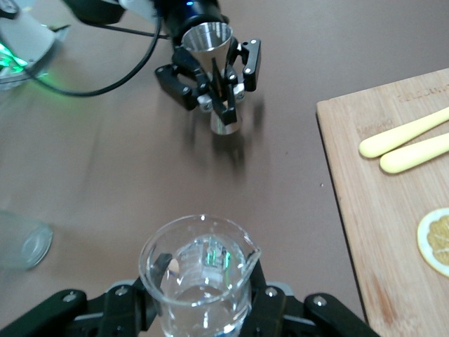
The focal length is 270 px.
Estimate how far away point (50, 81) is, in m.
0.646
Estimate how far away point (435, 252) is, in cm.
22.1
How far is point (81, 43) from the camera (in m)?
0.677
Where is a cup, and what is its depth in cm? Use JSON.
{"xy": [197, 263], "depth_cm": 13.6}
